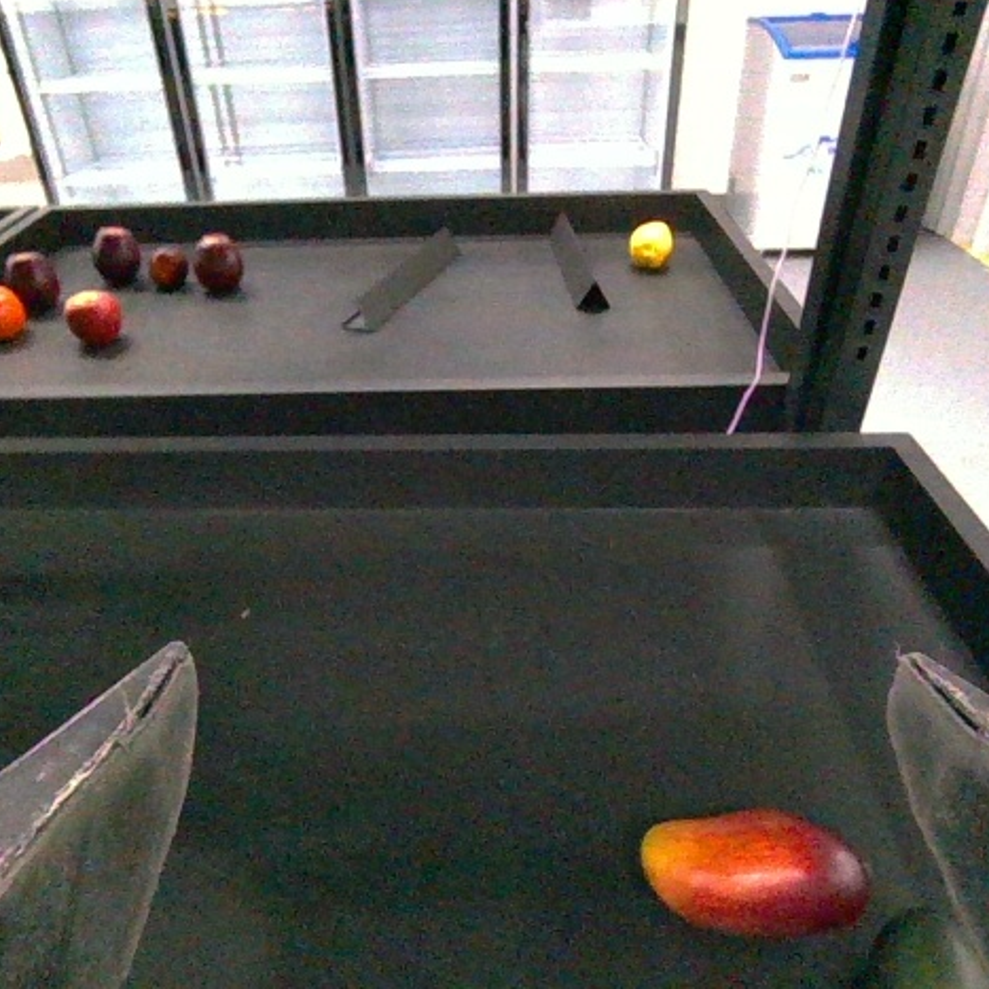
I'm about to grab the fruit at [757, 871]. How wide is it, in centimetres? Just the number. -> 6.6
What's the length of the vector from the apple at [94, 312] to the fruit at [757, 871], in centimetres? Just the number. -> 106.2
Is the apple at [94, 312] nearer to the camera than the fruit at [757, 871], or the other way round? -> fruit
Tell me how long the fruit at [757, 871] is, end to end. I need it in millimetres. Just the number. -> 119
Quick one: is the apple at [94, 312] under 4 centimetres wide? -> No
